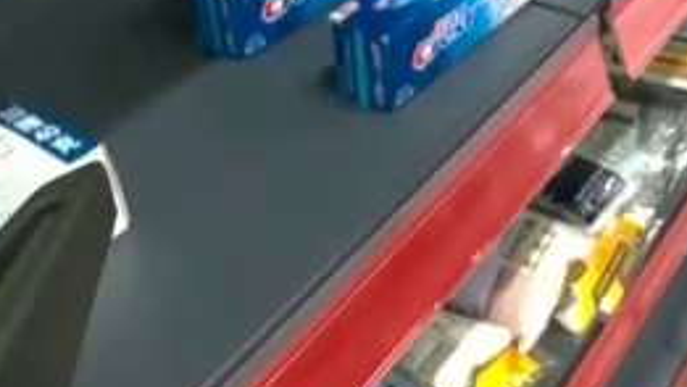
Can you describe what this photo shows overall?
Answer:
A dark grey shelf with a red front edge holds blue boxes near the top of the view, and a gripper finger at the left is by a white and blue box. Below the shelf, at the right, are packaged items in white, yellow and dark colours. The picture is somewhat blurry and tilted.
The shelf at <235, 251> is less than 80 cm from camera, true? Answer yes or no.
Answer:
yes
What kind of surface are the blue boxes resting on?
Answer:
They are resting on a smooth, dark grey shelf.
What distance is the spot at pixel <306, 161> from the camera at? I need it in centimetres. Leave out the unit.
Answer:
37.0
Between the spot at pixel <338, 269> and the spot at pixel <475, 209>, which is nearer the lens?
Answer:
spot at pixel <338, 269>
farther from camera: the spot at pixel <214, 348> than the spot at pixel <282, 9>? Answer yes or no.
Answer:
no
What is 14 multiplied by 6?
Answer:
14 multiplied by 6 is 84.
